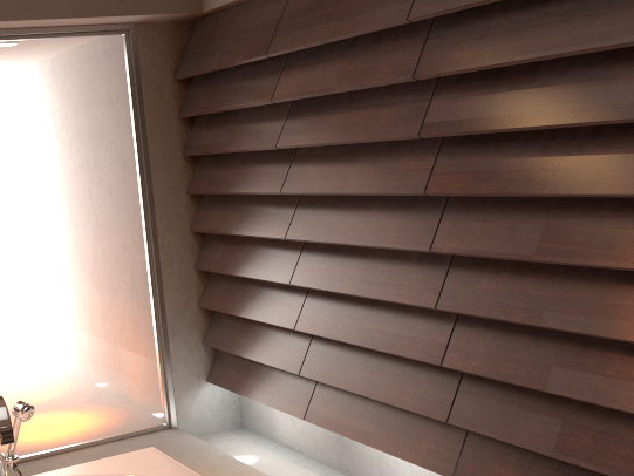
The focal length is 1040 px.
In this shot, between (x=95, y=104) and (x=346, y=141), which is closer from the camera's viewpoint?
(x=346, y=141)

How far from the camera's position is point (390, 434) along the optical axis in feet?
12.7

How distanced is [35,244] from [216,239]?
87 cm

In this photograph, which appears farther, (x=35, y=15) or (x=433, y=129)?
(x=35, y=15)

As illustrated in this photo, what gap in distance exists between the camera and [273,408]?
5.00 m

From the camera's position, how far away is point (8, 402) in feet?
15.6

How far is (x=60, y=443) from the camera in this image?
489cm

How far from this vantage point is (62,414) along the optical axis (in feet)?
16.0

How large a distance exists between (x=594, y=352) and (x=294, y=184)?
1580mm

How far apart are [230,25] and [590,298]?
2.39 metres

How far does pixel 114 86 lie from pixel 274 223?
1.17m

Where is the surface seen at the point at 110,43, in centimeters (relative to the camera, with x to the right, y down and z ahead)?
(-100, -94, 493)

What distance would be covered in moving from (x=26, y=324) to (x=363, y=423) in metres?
1.72

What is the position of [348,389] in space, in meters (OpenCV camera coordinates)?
(0.12, 0.57, 4.03)

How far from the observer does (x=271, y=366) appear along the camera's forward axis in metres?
4.59

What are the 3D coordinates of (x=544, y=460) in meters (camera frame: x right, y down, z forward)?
(0.68, 0.66, 3.24)

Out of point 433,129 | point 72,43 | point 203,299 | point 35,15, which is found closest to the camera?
point 433,129

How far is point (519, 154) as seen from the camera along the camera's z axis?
3110mm

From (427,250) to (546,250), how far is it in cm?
54

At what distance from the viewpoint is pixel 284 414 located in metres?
4.92

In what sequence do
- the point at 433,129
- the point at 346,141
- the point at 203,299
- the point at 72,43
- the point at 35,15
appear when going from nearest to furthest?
1. the point at 433,129
2. the point at 346,141
3. the point at 35,15
4. the point at 72,43
5. the point at 203,299

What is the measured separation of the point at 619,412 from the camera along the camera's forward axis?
2.96 m

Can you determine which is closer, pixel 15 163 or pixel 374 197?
pixel 374 197
